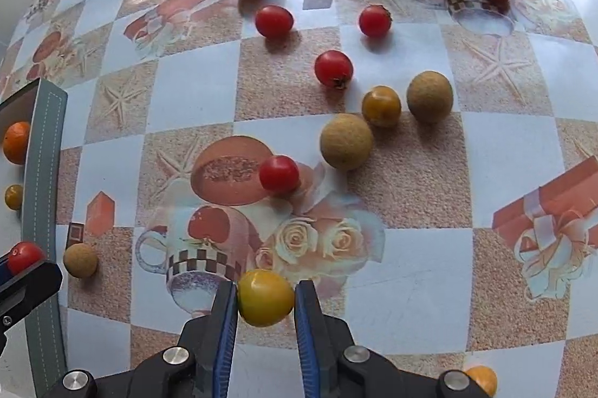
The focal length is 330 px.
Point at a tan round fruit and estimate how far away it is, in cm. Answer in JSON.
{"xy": [345, 138], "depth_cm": 14.7}
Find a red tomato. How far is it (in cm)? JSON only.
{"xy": [333, 67], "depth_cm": 16.1}
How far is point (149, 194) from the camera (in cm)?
20.4
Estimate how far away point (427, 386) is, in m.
0.065
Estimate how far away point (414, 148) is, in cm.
15.9
